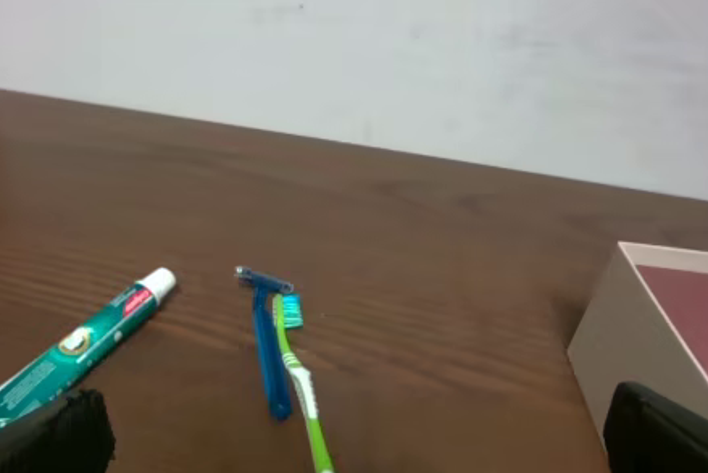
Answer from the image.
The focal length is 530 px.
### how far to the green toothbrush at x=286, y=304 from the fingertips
It measures 26.3 cm.

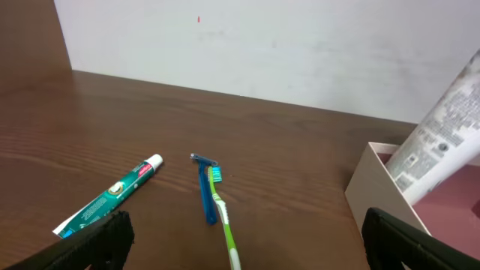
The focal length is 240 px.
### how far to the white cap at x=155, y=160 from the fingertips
It measures 27.9 cm.

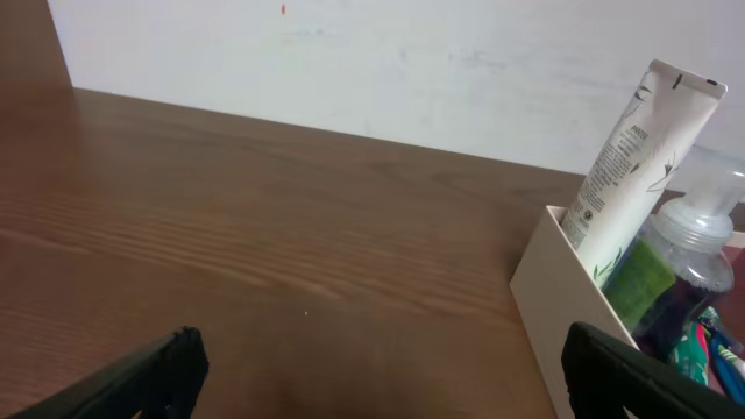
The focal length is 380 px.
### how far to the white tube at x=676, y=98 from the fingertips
It measures 24.0 cm.

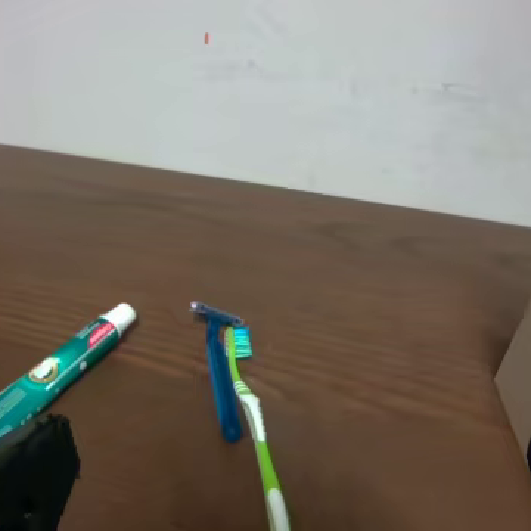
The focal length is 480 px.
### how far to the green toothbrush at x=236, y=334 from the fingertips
It measures 26.6 cm.

